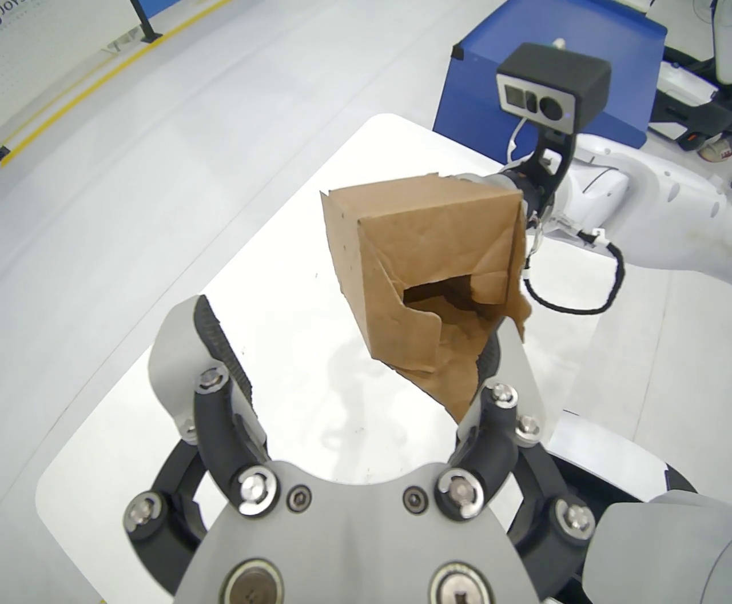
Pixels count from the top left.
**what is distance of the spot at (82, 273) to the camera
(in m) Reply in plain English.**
Approximately 1.30m.

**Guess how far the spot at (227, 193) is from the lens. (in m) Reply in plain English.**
Estimated at 1.44m.

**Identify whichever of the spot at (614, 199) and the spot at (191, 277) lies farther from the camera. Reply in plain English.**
Looks like the spot at (191, 277).

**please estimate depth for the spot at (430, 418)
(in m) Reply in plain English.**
The spot at (430, 418) sits about 0.40m away.

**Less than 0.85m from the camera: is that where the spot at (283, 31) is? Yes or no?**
No.

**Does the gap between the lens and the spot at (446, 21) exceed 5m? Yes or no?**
No.

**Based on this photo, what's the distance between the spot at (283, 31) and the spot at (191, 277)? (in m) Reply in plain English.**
Looks like 2.14m.

